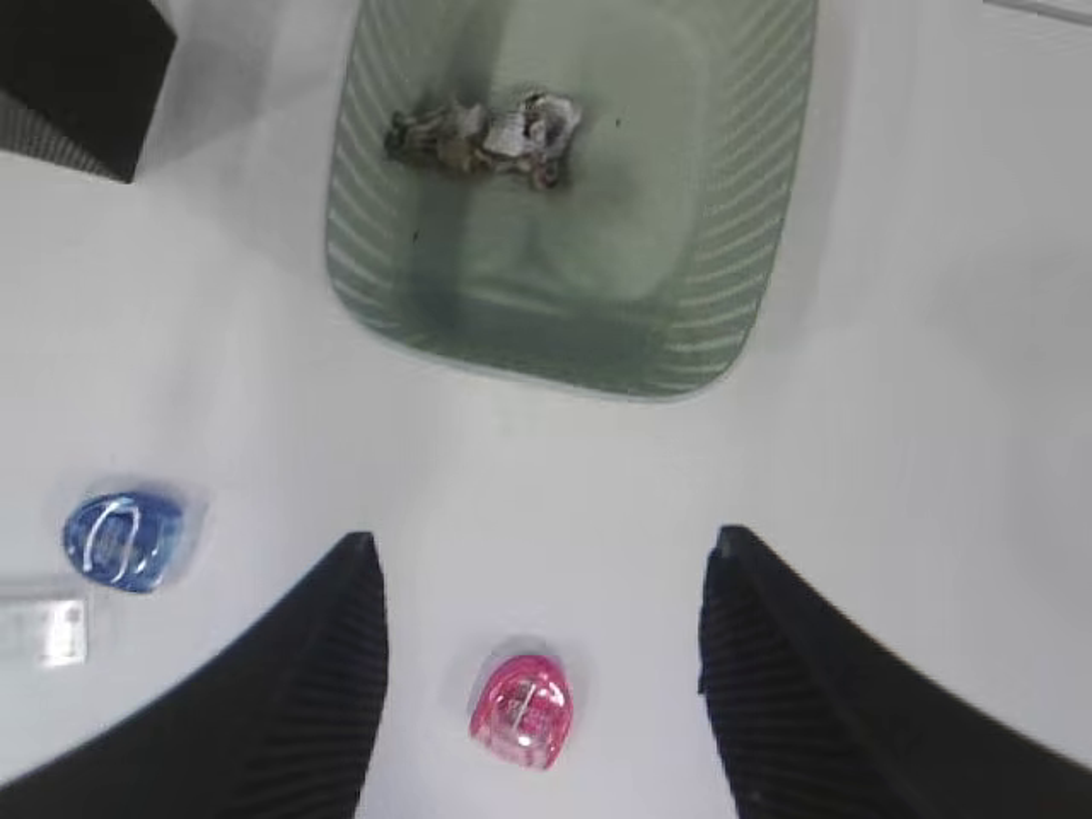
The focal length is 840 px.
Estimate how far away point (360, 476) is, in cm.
35.5
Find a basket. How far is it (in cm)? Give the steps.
Location: (734, 290)
Edges: (333, 149), (786, 206)
Apparent span = sqrt((786 - 333)^2 + (206 - 149)^2) = 457 px
Real span ≈ 15.5 cm
Distance from the camera = focal length * real span / apparent span = 840 * 15.5 / 457 = 28.5 cm
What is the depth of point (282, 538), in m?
0.35
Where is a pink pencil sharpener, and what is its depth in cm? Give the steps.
Location: (524, 710)
Edges: (515, 764), (528, 652)
Apparent span = sqrt((528 - 515)^2 + (764 - 652)^2) = 113 px
Real span ≈ 4.5 cm
Distance from the camera = focal length * real span / apparent span = 840 * 4.5 / 113 = 33.5 cm
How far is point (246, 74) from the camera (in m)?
0.37
